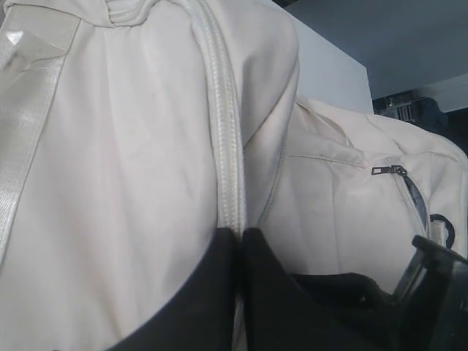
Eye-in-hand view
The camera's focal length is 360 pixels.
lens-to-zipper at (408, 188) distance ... 15 in
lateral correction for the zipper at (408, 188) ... right: 7 in
